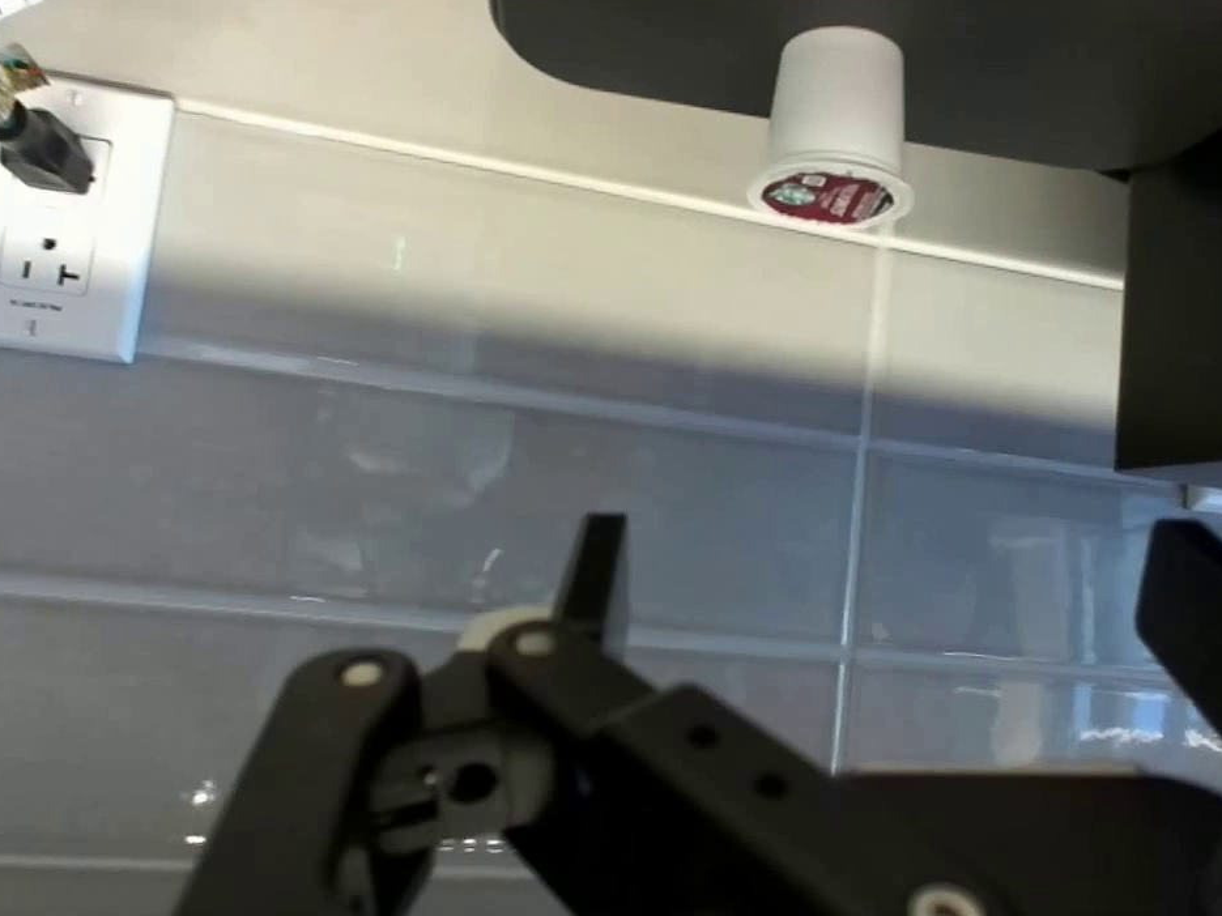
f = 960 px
How wide does the hand have to open to take the white coffee pod? In cm, please. Looks like 4.0 centimetres.
how long is the white coffee pod actually, not in the image
In cm, please. About 5.9 centimetres.
Which of the tiled backsplash and the white coffee pod is at the greater distance from the camera? The tiled backsplash is more distant.
